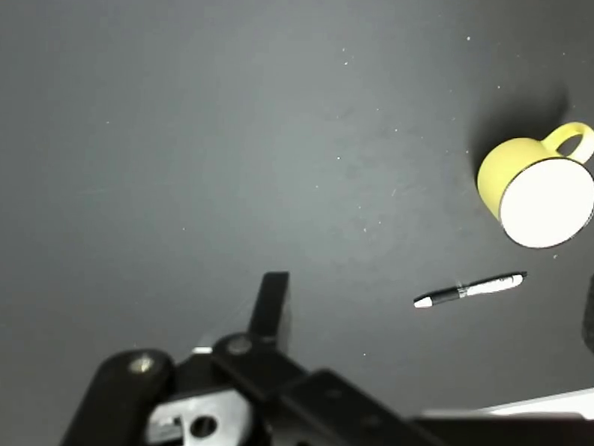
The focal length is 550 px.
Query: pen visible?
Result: Yep.
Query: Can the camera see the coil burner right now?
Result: Nope.
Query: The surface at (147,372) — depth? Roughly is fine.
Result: That's 4 in.
